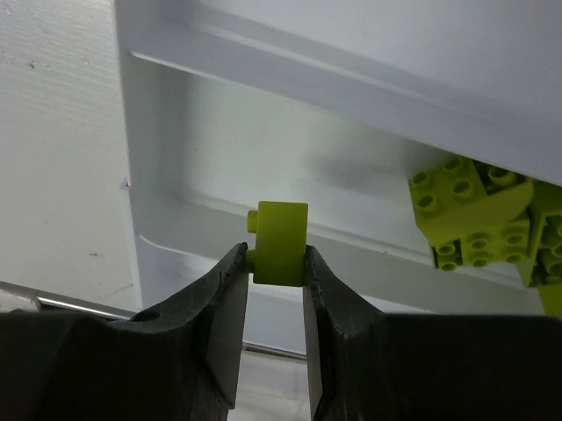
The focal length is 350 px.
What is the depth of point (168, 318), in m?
0.071
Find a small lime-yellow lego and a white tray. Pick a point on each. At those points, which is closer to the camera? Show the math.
Small lime-yellow lego: pixel (279, 241), depth ~ 13.8 cm
White tray: pixel (247, 149), depth ~ 17.6 cm
Comparison: 13.8 < 17.6
Closer to the camera: small lime-yellow lego
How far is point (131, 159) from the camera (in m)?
0.143
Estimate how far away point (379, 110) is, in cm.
13.1
